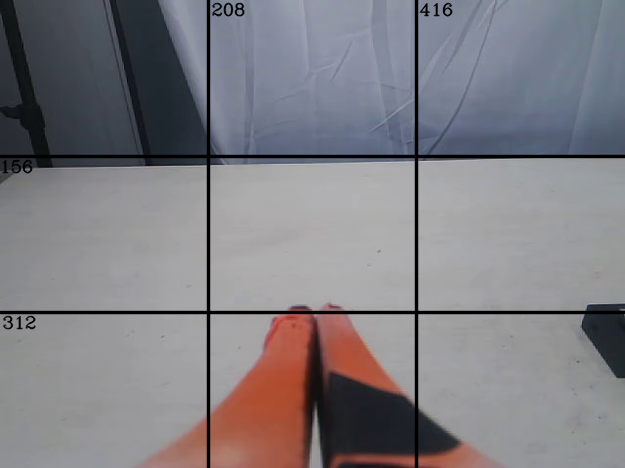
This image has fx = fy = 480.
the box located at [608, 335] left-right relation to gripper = Right.
